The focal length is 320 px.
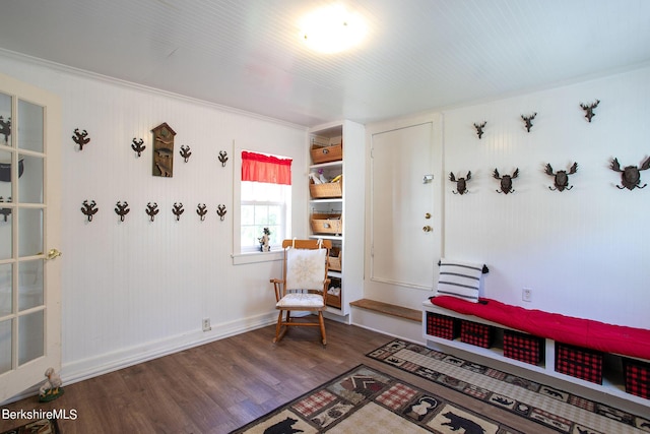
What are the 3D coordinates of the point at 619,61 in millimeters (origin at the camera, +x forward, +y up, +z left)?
(2266, 1105, -2092)

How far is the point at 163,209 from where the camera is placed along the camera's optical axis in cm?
293

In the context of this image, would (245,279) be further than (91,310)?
Yes

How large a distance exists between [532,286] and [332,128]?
270 centimetres

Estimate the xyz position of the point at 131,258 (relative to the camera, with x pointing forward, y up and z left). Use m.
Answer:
(2.74, -0.36, 1.67)

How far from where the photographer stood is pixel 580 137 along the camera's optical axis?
2.56m

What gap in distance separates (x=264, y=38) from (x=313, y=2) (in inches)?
17.9

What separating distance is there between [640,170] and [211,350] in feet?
12.5

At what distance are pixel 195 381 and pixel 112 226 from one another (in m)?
1.43

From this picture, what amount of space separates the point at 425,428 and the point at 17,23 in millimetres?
3390

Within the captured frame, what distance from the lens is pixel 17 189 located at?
6.44 ft

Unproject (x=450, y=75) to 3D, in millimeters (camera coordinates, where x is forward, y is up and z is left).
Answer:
(2523, 1119, -994)

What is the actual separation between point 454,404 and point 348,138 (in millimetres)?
2773

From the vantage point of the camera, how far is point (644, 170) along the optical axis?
2.31 meters

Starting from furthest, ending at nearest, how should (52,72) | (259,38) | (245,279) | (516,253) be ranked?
(245,279) → (516,253) → (52,72) → (259,38)

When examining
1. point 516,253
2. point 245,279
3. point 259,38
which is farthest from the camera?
point 245,279

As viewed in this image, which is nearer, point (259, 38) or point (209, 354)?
point (259, 38)

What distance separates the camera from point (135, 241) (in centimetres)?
277

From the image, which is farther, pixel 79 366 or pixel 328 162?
pixel 328 162

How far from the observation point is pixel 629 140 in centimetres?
237

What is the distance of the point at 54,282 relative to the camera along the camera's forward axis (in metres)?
2.15

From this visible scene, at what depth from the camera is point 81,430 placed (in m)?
1.90

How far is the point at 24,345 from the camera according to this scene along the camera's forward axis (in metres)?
1.99
